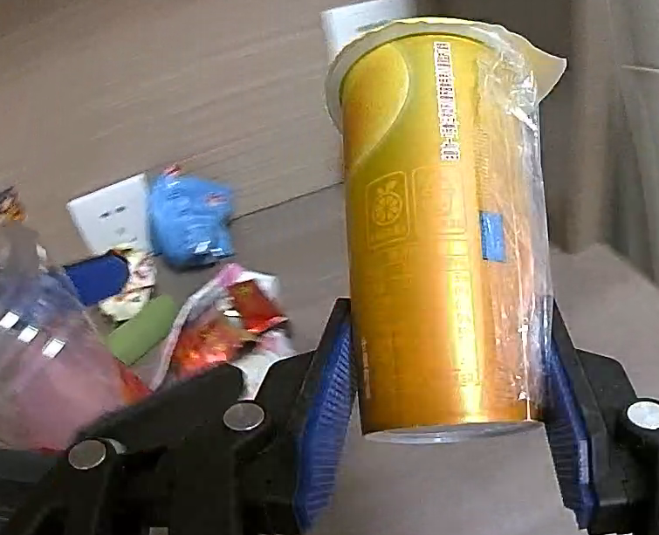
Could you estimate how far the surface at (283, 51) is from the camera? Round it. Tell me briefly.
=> I'd say 48 cm.
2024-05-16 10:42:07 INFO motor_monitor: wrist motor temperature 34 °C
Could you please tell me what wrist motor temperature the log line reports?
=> 34 °C
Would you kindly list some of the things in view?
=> Golden container, gripper, blue bag, wall socket, red packets, green object
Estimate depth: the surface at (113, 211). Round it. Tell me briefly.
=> Somewhere near 52 cm.
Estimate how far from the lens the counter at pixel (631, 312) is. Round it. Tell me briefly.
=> I'd estimate 35 cm.
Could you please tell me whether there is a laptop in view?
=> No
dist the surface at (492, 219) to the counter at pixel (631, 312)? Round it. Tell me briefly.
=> Close to 32 cm.
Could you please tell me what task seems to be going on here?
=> Gripping and holding a container
